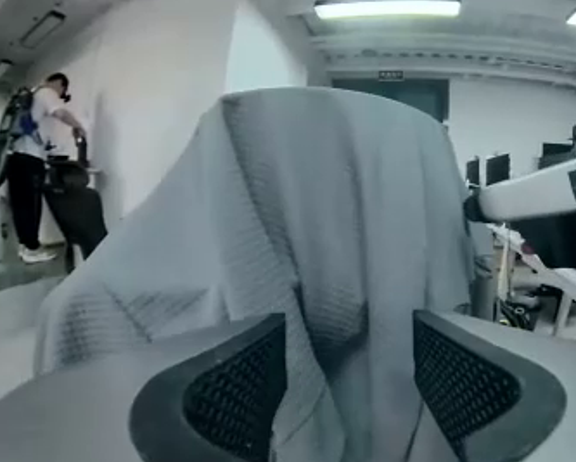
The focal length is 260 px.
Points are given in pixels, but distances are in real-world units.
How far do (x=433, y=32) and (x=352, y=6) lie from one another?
1420 millimetres

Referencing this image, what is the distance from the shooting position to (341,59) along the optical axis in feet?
10.98

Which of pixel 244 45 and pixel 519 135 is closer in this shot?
pixel 244 45

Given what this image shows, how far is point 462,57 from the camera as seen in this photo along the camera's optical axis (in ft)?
8.56

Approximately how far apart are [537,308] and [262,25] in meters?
3.13

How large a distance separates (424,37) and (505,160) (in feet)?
6.27

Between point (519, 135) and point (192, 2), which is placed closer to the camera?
point (192, 2)

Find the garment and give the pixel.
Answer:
(320, 241)

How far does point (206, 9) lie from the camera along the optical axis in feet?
5.45

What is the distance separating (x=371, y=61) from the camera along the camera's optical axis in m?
3.17

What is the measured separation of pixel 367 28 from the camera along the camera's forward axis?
2439 millimetres

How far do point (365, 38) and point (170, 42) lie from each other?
220.6cm

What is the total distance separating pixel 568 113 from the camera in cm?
227.2

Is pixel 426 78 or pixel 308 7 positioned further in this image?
pixel 426 78

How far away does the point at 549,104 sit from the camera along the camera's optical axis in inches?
94.29

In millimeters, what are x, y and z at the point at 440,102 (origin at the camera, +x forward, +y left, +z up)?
(3213, -2282, 1943)

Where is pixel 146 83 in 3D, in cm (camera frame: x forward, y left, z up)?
(203.3, 131.0, 121.9)

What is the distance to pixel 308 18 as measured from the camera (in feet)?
8.03
